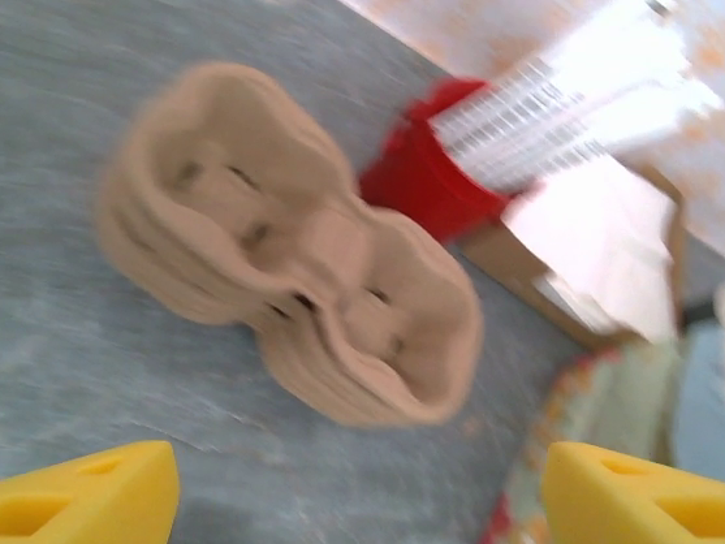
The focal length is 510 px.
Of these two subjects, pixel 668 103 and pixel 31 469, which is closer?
pixel 31 469

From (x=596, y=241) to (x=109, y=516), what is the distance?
1.584ft

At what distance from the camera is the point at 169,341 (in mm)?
311

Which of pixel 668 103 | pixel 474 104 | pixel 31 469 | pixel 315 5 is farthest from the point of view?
pixel 315 5

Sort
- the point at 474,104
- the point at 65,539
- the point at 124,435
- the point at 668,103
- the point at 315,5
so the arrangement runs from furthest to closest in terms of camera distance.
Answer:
the point at 315,5, the point at 474,104, the point at 668,103, the point at 124,435, the point at 65,539

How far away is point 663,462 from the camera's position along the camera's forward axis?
29.3 centimetres

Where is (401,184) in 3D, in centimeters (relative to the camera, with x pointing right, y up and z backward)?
(2.7, 6.1, -35.7)

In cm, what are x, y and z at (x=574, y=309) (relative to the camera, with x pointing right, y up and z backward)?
(18.2, -3.2, -44.1)

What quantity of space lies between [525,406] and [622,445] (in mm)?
102

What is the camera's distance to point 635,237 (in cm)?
50.9

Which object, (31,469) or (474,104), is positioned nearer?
(31,469)

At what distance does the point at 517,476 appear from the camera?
0.39 metres

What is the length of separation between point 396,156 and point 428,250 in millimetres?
88

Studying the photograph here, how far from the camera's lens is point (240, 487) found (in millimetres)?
302

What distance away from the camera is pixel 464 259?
451 mm

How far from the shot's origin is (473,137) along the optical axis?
0.36 m

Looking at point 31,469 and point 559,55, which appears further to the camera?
point 559,55

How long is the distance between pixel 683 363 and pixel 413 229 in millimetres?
208

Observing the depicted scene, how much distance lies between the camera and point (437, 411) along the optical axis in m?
0.27

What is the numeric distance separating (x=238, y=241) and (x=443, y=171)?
138 mm

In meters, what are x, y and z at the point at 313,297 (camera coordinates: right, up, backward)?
(-0.023, -0.012, -0.239)

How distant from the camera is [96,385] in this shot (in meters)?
0.28

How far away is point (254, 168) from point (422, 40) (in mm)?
332
